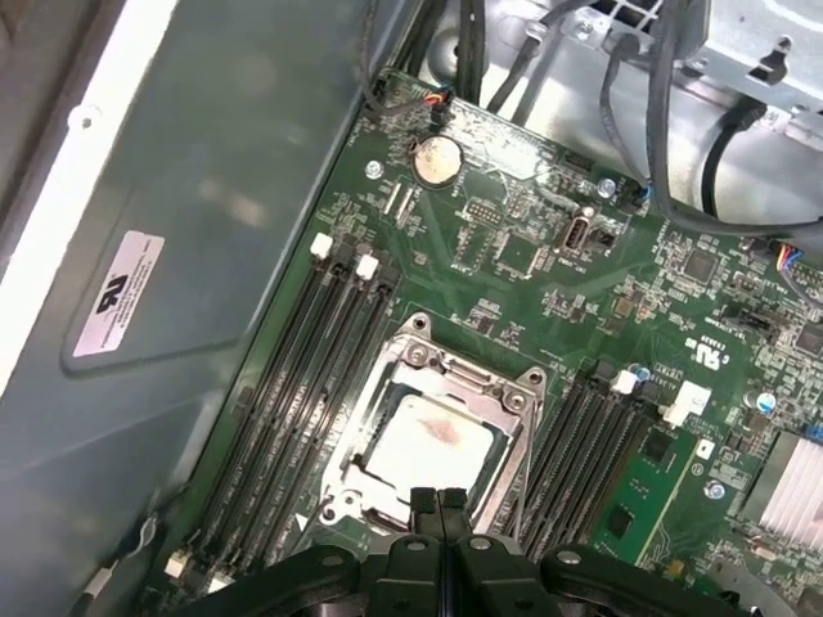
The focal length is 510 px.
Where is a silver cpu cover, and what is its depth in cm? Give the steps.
Location: (439, 420)
Endpoints: (352, 407), (510, 482)
Apparent span = sqrt((510 - 352)^2 + (482 - 407)^2) = 175 px
Real span: about 7.6 cm
Depth = focal length * real span / apparent span = 510 * 7.6 / 175 = 22.1 cm
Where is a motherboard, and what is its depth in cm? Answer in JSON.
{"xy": [493, 327], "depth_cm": 22.2}
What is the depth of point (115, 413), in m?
0.14
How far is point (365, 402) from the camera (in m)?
0.22
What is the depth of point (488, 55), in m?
0.24
